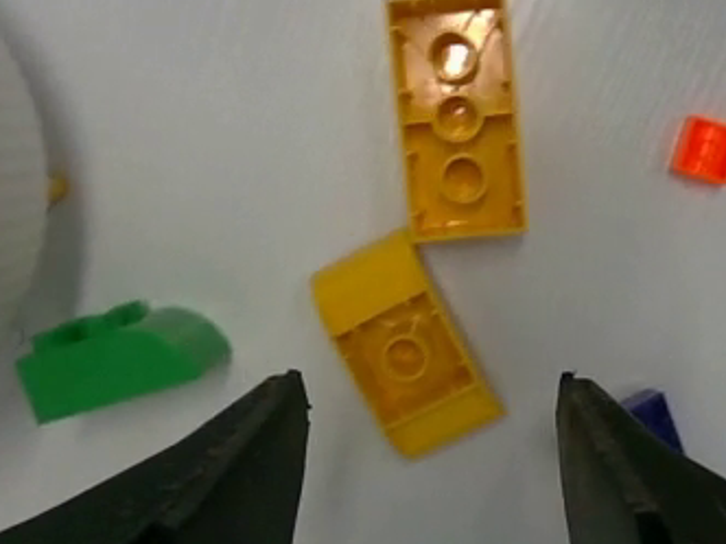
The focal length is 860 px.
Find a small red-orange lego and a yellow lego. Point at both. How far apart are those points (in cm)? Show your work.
Small red-orange lego: pixel (709, 145), depth ≈ 23.6 cm
Yellow lego: pixel (383, 315), depth ≈ 23.5 cm
Difference in the image plane ≈ 10.1 cm
Depth difference = 23.6 - 23.5 = 0.1 cm
Straight-line distance = √(difference in the image plane² + depth difference²) = √(10.1² + 0.1²) = 10.1 cm
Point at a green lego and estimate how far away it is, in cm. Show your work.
Location: (125, 352)
Edges: (22, 382), (213, 326)
Size in pixels = √((213 - 22)² + (382 - 326)²) = 199 px
Actual size ≈ 5.2 cm
Distance from the camera = focal length · actual size / size in pixels = 860 · 5.2 / 199 = 22.5 cm
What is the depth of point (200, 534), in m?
0.09
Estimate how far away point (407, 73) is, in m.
0.22
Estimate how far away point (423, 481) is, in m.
0.26
